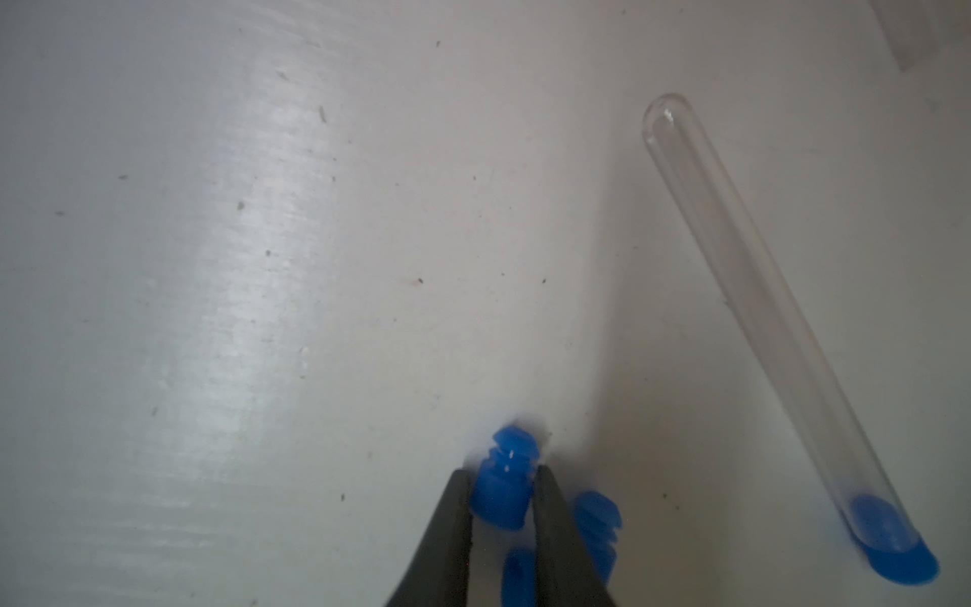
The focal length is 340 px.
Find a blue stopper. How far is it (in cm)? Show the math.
Pixel: (503, 481)
Opposite edges: (479, 469), (532, 483)
Apparent span = √((532 - 479)² + (483 - 469)²) = 55 px
True span ≈ 1.5 cm
Depth = focal length × true span / apparent span = 340 × 1.5 / 55 = 9.3 cm
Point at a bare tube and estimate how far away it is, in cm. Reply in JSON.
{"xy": [743, 266], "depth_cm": 11.4}
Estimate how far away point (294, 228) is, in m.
0.092
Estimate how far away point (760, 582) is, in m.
0.117
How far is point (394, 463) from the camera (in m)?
0.097
